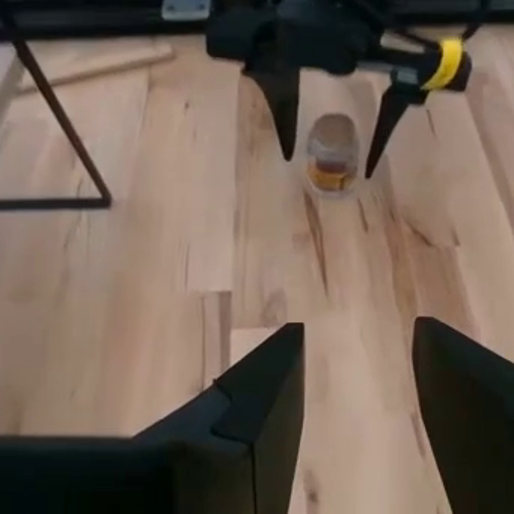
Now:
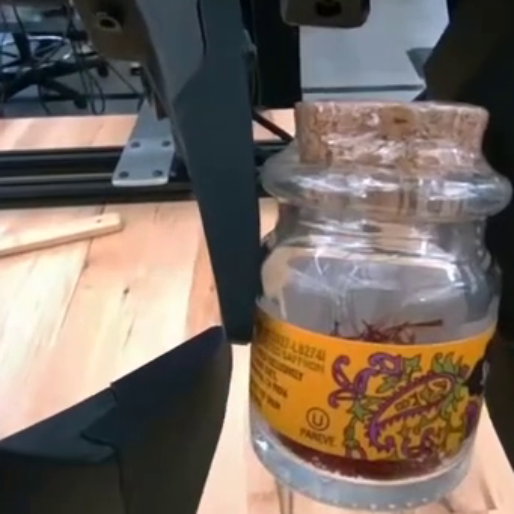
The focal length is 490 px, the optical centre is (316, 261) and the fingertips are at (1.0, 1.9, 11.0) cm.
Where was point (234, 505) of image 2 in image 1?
[284, 240]
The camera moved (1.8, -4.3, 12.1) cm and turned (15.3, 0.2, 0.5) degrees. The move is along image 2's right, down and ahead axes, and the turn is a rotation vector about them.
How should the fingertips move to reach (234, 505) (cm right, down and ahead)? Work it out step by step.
Match in image 1: (284, 240)
Lens distortion: small
Corrected for the turn = (284, 240) rotated by (-15.3, -0.2, -0.5) degrees = (282, 373)
Shift in y = 373 - 505 = -132 px
Pixels from centre = 373 - 261 = 112 px
Depth = (focal length × move down - pixels from centre × move ahead) / shift = (490 × (-4.3) - 112 × 12.1) / (-132) = (-2107 - 1355.2) / (-132) = -3462.2 / (-132) = 26.2 cm
Right of the camera = (x - centre x) × depth / focal length = (234 - 316) × 26.2 / 490 = -4.4 cm
Down from the camera = (y - centre y) × depth / focal length = (505 - 261) × 26.2 / 490 = 13.0 cm
Offset = (right, down, depth) - fingertips = (-4.4, 13.0, 26.2) - (1.0, 1.9, 11.0) = (-5.4, 11.1, 15.2) cm
Between the fingers? no
